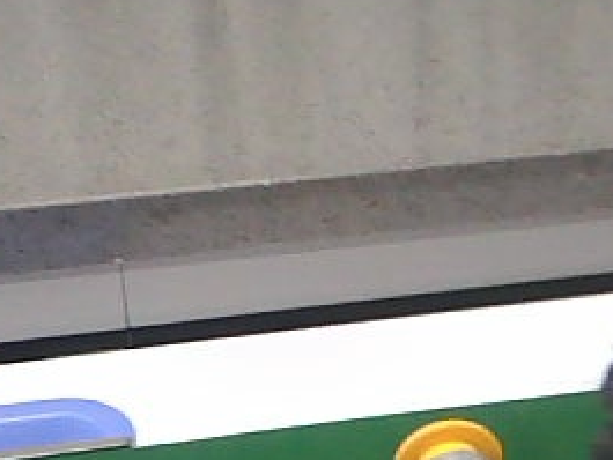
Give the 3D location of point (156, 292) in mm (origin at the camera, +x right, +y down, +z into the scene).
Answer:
(-82, 34, 619)

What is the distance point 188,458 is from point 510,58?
41.0 centimetres

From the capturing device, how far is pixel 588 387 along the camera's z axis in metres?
0.584

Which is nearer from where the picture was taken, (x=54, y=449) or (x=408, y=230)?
(x=54, y=449)

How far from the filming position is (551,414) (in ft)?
1.475

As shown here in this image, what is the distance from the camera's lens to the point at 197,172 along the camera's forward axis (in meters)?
0.612

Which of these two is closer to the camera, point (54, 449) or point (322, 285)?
point (54, 449)

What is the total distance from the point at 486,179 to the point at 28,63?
34.7 centimetres

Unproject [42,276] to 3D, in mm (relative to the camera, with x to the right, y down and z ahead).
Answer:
(-141, 25, 602)

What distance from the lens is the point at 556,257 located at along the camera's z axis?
0.652 meters

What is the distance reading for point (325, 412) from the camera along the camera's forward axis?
0.572m

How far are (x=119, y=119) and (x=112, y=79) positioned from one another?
72mm

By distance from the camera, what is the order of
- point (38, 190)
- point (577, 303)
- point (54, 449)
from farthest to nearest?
point (577, 303)
point (38, 190)
point (54, 449)

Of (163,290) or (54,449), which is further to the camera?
(163,290)

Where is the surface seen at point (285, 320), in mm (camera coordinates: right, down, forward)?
(-12, 51, 643)

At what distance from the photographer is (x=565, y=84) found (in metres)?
0.699

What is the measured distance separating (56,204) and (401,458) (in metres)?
0.256

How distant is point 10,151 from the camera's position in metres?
0.646

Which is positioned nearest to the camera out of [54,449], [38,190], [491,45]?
[54,449]

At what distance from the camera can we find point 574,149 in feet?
2.013

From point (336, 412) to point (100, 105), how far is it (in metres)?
0.259

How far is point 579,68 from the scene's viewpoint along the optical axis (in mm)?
722

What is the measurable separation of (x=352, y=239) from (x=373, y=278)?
32 millimetres
